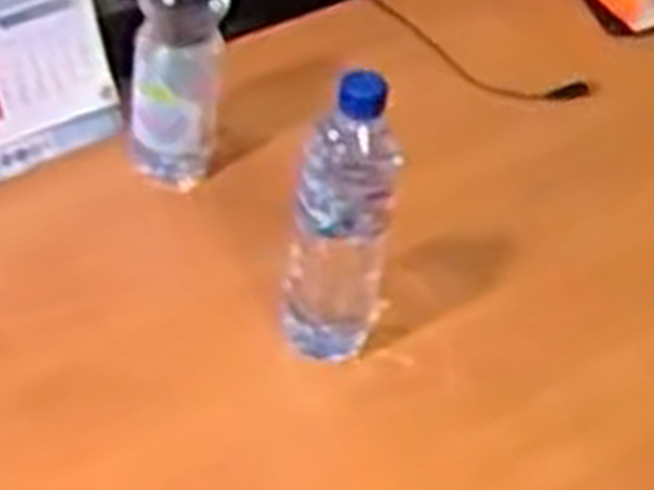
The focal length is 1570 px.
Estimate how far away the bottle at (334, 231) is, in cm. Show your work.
Endpoints: (364, 69), (321, 360)
Physical size ≈ 21.1 cm
Apparent size = sqrt((364 - 321)^2 + (360 - 69)^2) = 294 px
Distance = focal length * physical size / apparent size = 1570 * 21.1 / 294 = 112.7 cm
